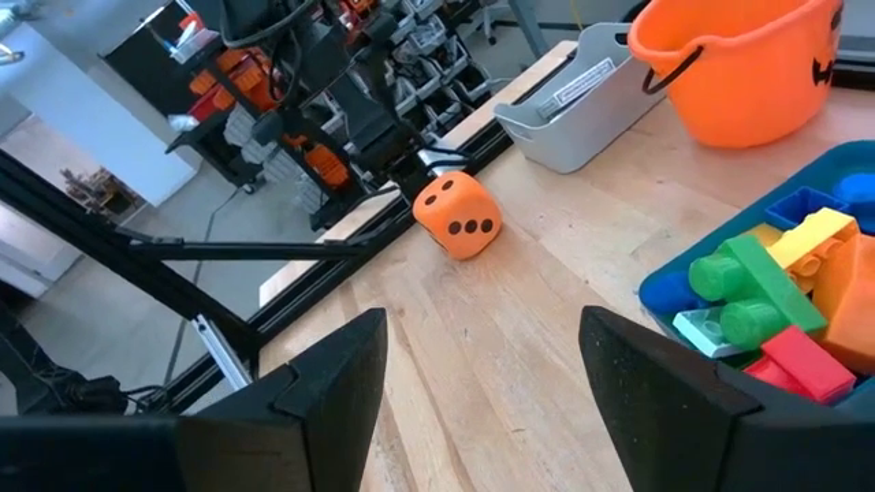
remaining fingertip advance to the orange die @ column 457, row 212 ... 40 cm
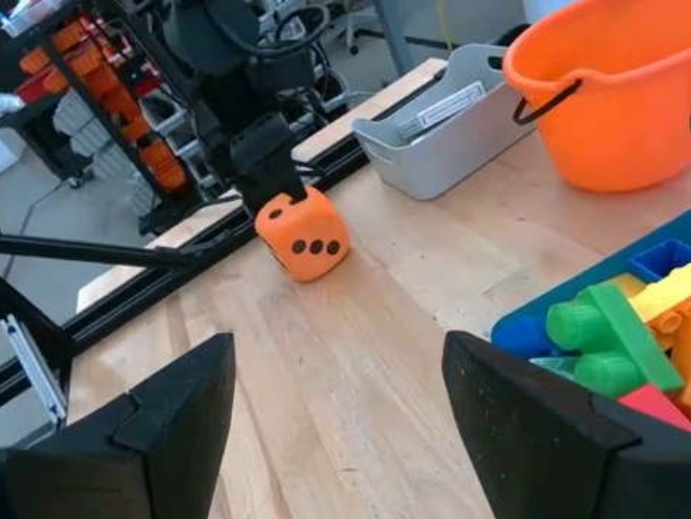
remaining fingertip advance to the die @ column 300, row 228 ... 40 cm
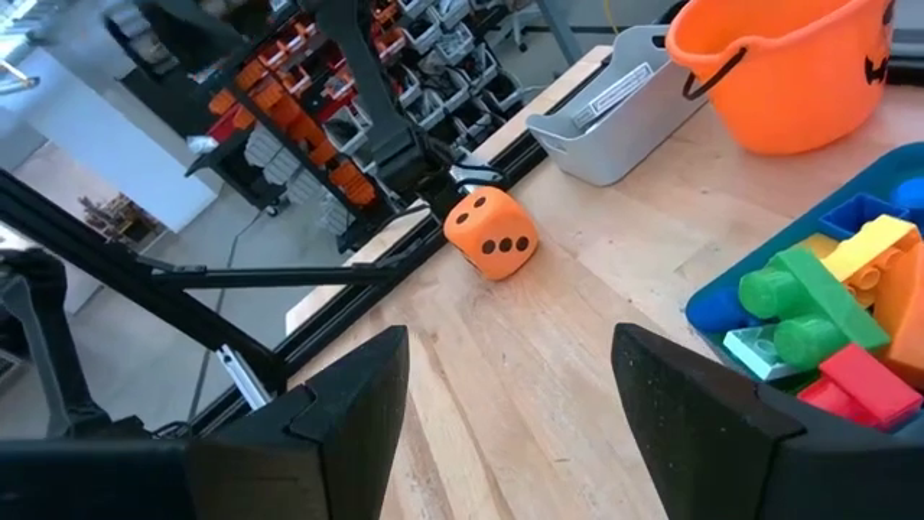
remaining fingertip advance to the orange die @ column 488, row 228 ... 40 cm
